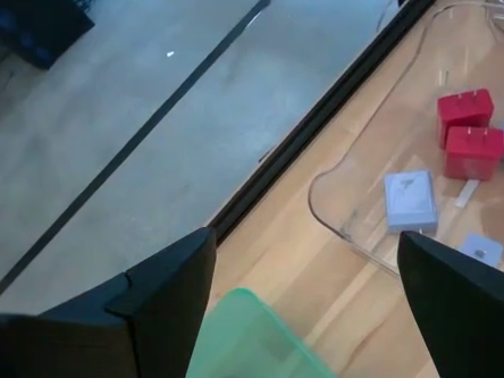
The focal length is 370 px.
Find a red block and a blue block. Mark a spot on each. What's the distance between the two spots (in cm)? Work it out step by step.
Red block: pixel (476, 143), depth ~ 33.1 cm
Blue block: pixel (412, 216), depth ~ 34.9 cm
Offset across the image ~ 8.5 cm
Depth offset = 34.9 - 33.1 = 1.8 cm
Distance = sqrt(offset across the image**2 + depth offset**2) = sqrt(8.5**2 + 1.8**2) = 8.7 cm
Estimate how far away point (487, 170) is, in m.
0.349
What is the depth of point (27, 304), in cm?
161.4
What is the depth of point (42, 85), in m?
2.332
